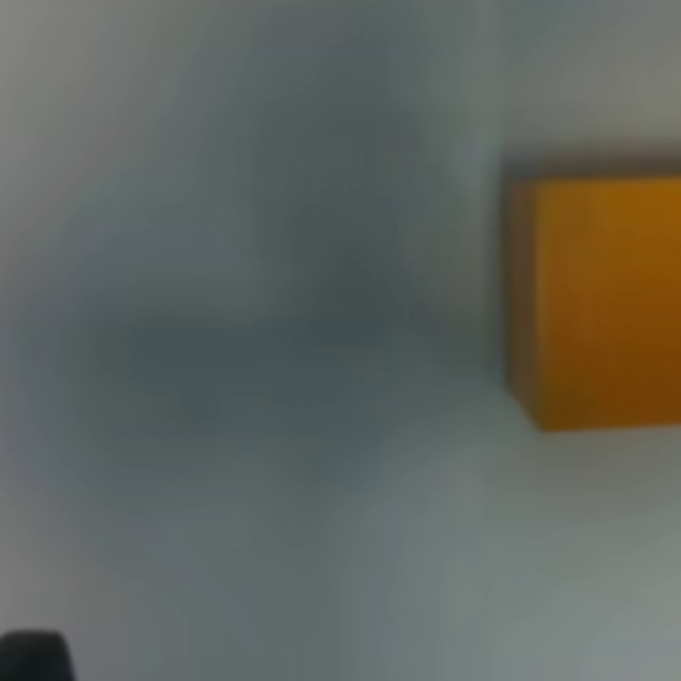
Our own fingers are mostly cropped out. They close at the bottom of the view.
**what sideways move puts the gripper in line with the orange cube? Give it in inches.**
Close to 0.8 inches to the right.

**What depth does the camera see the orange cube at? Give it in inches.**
Approximately 9.1 inches.

